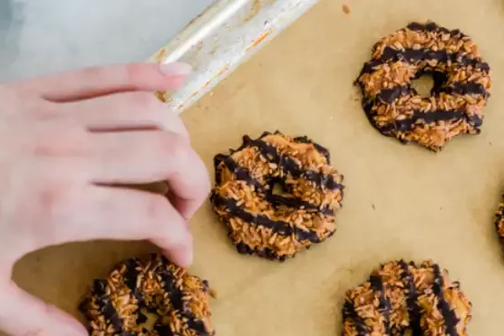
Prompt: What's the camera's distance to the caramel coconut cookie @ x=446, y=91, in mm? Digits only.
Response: 590

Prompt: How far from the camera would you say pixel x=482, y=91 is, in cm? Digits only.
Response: 58.6

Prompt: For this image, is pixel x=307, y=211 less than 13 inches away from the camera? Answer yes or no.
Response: No.

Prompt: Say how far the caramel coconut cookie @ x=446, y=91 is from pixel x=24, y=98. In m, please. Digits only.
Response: 0.201

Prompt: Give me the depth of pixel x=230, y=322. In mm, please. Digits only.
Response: 575

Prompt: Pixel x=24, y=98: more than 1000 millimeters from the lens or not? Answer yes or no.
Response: No.

